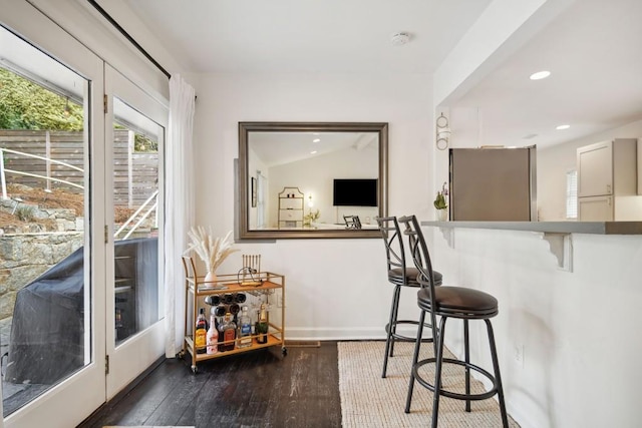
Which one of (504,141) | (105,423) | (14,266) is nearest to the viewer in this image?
(14,266)

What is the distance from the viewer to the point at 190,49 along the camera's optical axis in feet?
8.41

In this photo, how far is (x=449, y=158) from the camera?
9.45 feet

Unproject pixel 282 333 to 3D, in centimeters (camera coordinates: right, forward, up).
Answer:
(-31, 266, -95)

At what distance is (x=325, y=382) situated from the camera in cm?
221

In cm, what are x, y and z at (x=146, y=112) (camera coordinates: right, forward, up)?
(-124, 237, 72)

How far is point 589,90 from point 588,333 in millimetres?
3007

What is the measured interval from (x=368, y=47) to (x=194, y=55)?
1.38m

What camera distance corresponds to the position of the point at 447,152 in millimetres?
2908

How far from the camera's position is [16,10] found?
133 cm

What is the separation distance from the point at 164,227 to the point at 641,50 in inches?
151

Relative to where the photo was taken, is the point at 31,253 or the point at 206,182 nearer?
the point at 31,253

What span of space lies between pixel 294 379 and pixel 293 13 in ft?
7.83

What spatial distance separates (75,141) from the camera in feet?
5.63

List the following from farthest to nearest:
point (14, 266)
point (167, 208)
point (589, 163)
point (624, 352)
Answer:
point (589, 163), point (167, 208), point (14, 266), point (624, 352)

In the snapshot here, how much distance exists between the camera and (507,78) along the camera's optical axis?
2.88 meters

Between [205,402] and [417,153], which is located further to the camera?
[417,153]

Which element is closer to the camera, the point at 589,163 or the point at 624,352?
the point at 624,352

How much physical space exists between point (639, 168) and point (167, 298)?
5373 millimetres

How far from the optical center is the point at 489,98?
3.34 meters

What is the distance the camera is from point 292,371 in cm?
238

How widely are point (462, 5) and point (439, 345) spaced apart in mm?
1954

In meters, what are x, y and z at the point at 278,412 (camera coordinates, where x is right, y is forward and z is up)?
(-0.24, 1.88, -1.12)
